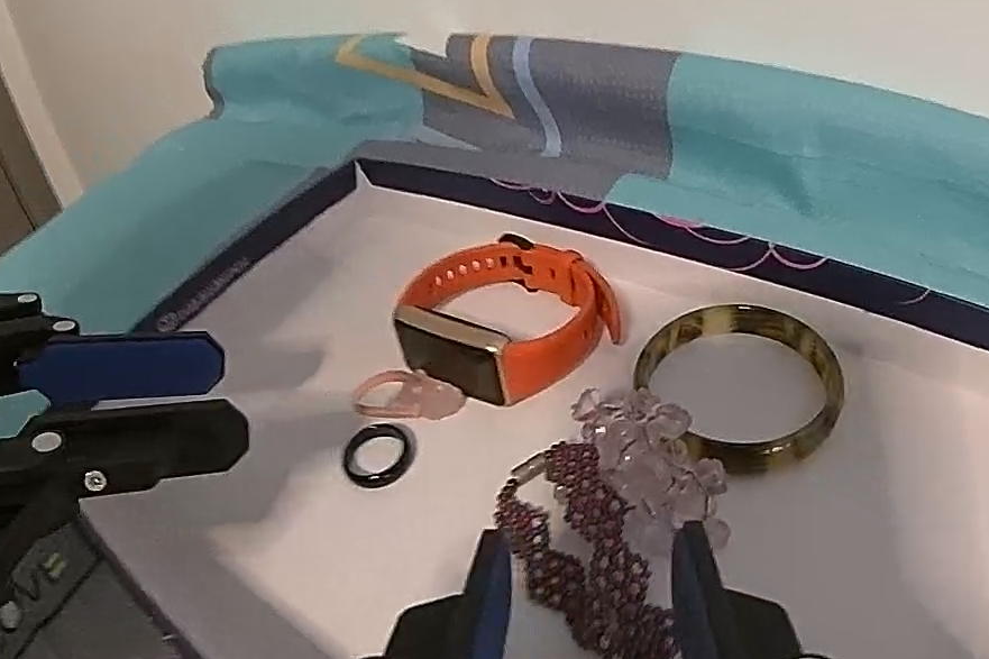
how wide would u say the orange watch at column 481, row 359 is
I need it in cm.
6.7 cm or so.
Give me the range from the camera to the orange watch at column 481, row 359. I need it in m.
Roughly 0.195 m.
